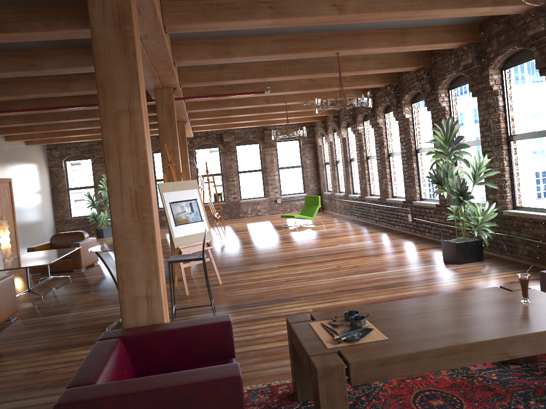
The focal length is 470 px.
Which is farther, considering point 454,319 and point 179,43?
point 179,43

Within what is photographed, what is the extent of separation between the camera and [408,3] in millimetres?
5065

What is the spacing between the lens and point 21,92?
727cm

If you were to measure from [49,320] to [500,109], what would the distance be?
21.8 feet

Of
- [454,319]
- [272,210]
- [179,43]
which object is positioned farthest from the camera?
[272,210]

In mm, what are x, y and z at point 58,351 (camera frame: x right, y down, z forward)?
(-2118, 1669, 4673)

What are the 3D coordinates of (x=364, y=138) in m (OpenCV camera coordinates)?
(2.42, -1.18, 12.50)

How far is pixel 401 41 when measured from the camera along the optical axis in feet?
21.6

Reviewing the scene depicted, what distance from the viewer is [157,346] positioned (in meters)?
3.05

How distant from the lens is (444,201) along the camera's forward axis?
834 centimetres

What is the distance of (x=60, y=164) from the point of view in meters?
16.1

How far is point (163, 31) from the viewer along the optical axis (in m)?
4.79

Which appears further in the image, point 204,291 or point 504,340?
point 204,291

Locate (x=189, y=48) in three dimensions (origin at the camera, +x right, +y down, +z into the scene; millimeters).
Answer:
(-1099, -1763, 6183)

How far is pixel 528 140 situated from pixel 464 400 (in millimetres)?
4455

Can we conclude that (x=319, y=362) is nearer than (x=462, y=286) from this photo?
Yes

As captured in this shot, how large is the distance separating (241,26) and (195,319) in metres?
3.15

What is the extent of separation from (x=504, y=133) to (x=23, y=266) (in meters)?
7.14

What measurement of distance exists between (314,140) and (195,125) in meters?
5.31

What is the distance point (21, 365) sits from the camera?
4.39m

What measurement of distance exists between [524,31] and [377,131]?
17.8 feet

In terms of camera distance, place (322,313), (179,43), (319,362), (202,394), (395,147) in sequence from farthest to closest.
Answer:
(395,147)
(179,43)
(322,313)
(319,362)
(202,394)

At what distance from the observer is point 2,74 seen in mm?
5971
